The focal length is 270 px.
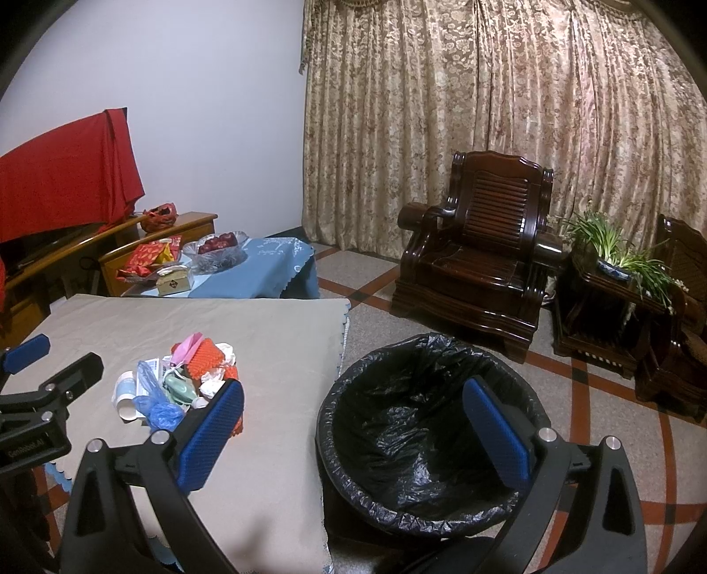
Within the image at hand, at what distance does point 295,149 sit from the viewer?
239.6cm

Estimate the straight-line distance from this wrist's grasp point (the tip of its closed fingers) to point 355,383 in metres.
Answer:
0.30

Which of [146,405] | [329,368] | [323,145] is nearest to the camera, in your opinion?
[146,405]

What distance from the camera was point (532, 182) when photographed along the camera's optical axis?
134.2cm

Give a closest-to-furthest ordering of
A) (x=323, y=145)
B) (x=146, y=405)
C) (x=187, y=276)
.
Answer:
(x=146, y=405)
(x=187, y=276)
(x=323, y=145)

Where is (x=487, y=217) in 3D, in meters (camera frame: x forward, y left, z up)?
(1.569, -0.873, 0.549)

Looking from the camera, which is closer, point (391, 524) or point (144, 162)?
point (391, 524)

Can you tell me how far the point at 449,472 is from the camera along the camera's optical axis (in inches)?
15.76

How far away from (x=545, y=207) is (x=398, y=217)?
969 millimetres

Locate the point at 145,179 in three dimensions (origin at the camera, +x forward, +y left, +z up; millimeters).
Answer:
(1335, 1462, 852)

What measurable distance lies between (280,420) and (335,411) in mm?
90

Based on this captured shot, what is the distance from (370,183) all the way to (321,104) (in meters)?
1.01

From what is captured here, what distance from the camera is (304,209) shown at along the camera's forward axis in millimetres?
2760

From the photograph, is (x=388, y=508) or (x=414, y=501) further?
(x=414, y=501)

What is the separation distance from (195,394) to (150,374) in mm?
83

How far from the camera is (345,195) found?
2.38m

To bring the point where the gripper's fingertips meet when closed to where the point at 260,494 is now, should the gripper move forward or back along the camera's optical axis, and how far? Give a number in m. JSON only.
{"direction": "forward", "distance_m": 0.137}

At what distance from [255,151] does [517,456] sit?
2.59m

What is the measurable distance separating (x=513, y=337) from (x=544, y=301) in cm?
78.1

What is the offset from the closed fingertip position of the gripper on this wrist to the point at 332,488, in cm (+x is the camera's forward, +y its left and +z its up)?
(16.6, 3.0, -20.9)

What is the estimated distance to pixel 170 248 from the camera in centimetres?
87.6

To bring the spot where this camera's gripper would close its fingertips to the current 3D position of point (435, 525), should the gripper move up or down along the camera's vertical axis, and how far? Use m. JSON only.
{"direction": "down", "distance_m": 0.202}

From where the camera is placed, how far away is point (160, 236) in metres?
1.26

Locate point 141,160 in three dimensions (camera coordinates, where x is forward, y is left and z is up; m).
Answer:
(1.246, 1.470, 0.972)

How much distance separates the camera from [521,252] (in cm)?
146.6

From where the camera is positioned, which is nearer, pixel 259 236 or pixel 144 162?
pixel 144 162

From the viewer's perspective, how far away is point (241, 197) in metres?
2.11
